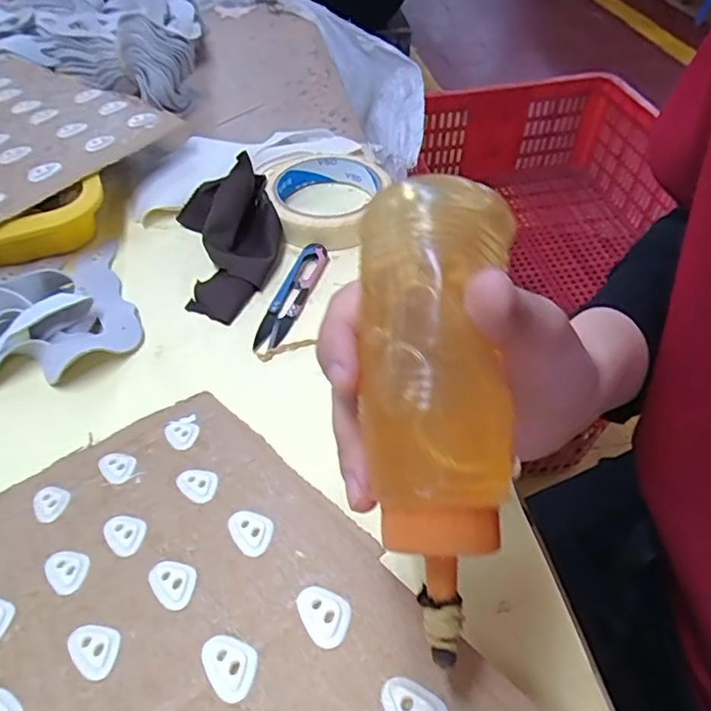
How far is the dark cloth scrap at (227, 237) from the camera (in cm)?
43.2
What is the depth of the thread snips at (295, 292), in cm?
40.5
